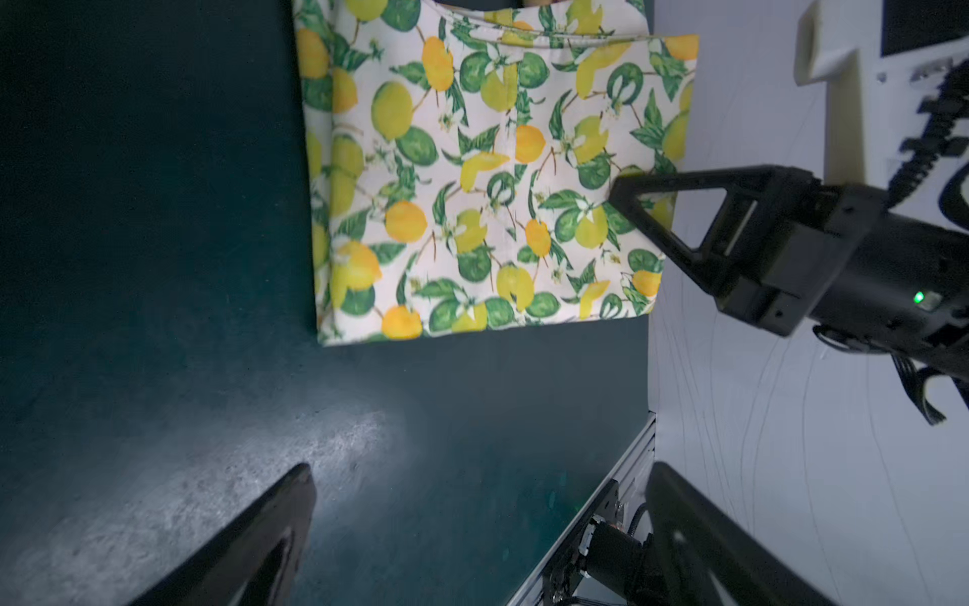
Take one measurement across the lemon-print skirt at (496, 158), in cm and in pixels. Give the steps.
True span ≈ 21.9 cm
Opposite edges: (309, 172), (684, 144)
Span in pixels = √((684 - 309)² + (172 - 144)²) = 376 px
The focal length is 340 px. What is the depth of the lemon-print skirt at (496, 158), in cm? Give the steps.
Distance from the camera = focal length · true span / span in pixels = 340 · 21.9 / 376 = 19.8 cm
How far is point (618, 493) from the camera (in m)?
0.52
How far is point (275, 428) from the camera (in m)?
0.17
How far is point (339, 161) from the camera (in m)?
0.17
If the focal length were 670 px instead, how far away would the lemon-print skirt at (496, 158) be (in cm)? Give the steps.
Distance from the camera = focal length · true span / span in pixels = 670 · 21.9 / 376 = 39.0 cm
